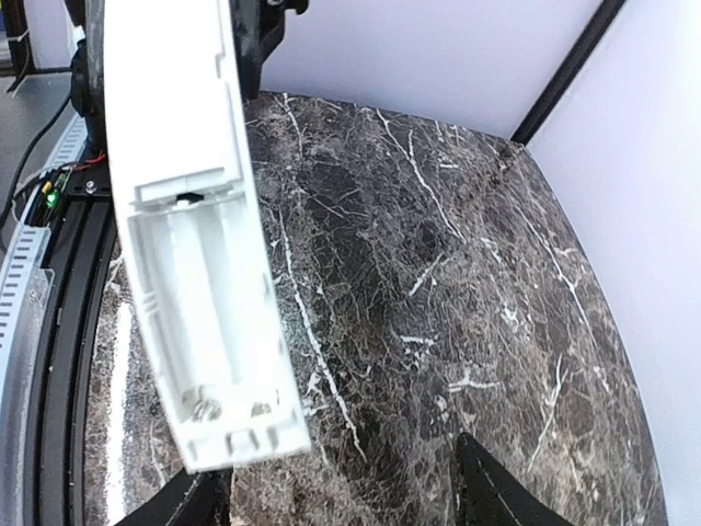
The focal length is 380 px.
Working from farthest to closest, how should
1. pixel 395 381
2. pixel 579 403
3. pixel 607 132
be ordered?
pixel 607 132 → pixel 579 403 → pixel 395 381

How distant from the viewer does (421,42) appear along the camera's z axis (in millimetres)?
558

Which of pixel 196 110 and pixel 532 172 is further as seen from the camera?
pixel 532 172

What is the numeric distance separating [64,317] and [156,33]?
1.067 ft

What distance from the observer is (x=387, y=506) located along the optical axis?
0.279 m

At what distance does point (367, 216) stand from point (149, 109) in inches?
15.76

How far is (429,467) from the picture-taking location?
0.308m

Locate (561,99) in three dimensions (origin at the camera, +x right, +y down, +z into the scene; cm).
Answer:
(46.6, -34.7, 64.4)

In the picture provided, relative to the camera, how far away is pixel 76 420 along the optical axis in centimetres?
24.3

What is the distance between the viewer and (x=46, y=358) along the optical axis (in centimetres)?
25.9

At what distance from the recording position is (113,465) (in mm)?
235

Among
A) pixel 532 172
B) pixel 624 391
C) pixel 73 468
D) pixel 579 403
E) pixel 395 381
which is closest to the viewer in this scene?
pixel 73 468

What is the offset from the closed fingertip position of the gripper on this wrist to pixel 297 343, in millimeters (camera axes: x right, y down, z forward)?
(-40, 22, 250)

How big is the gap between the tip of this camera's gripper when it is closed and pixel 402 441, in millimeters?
257

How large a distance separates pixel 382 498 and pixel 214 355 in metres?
0.286

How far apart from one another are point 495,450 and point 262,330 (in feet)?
1.178

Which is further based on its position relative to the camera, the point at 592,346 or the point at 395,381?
the point at 592,346

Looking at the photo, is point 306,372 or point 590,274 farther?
point 590,274

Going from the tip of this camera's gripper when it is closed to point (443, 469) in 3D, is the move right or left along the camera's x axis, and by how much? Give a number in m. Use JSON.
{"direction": "right", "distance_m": 0.097}

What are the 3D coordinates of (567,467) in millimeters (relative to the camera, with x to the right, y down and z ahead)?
(266, 238, 339)

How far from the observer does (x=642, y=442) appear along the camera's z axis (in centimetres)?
38.4

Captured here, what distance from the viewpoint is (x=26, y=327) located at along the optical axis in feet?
0.864

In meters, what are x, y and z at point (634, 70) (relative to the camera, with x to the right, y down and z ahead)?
(0.522, -0.343, 0.461)

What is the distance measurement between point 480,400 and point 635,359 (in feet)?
1.163

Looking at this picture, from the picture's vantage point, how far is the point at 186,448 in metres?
0.068

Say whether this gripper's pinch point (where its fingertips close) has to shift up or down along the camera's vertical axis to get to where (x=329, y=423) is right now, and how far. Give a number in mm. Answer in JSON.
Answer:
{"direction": "down", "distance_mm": 88}

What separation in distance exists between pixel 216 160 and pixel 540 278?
530mm
